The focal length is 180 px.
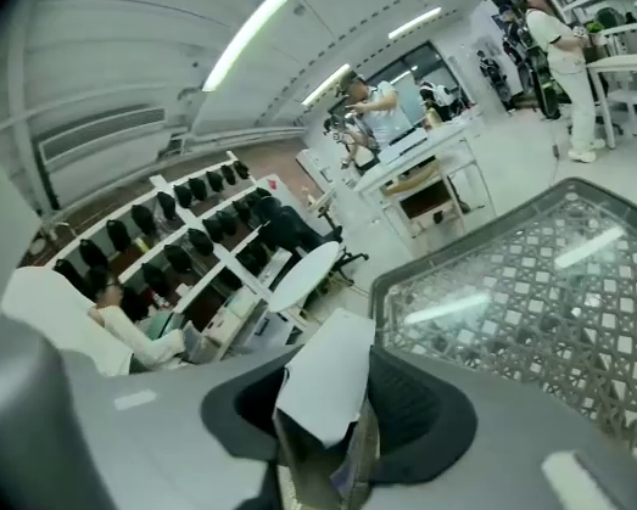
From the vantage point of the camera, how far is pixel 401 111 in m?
1.100

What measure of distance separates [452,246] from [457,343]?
0.780 ft

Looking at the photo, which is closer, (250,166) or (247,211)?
(247,211)

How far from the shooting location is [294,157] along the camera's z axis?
4.128 meters

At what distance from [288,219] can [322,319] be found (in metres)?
0.978

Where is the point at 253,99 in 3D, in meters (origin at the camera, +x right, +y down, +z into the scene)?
(-1.157, -2.608, 2.501)

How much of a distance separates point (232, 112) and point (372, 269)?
10.655 ft

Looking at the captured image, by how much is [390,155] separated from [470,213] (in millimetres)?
927

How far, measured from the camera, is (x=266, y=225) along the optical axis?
1627 mm

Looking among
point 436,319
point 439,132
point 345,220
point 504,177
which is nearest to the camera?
point 436,319

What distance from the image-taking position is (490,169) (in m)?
1.432

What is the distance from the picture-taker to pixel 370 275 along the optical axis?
66.17 inches

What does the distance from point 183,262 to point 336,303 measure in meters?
1.348

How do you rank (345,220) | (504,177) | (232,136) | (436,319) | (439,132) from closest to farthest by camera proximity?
(436,319) → (439,132) → (504,177) → (232,136) → (345,220)

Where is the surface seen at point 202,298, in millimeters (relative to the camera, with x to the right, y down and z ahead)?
(-1206, 446, 1742)

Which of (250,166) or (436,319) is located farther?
(250,166)

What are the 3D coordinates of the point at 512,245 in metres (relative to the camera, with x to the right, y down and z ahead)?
(0.373, -0.020, 0.241)

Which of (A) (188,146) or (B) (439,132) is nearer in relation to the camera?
(B) (439,132)

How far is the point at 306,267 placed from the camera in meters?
1.015

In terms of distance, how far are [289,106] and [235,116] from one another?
1331 mm

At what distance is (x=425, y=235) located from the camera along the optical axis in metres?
1.501

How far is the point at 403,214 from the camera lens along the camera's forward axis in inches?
43.93

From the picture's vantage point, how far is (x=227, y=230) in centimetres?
161.9
